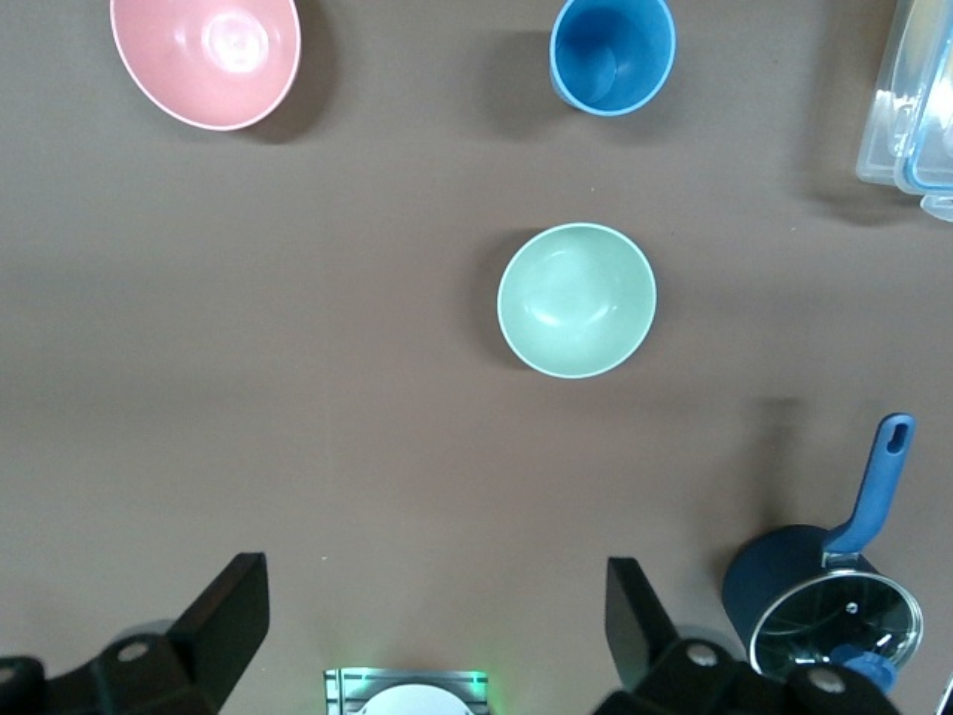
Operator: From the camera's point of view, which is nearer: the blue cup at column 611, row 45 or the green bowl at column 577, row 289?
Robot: the blue cup
